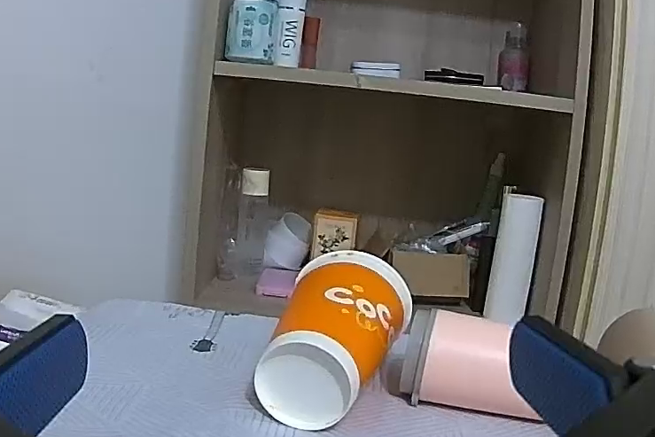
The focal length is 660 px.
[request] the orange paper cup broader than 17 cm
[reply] no
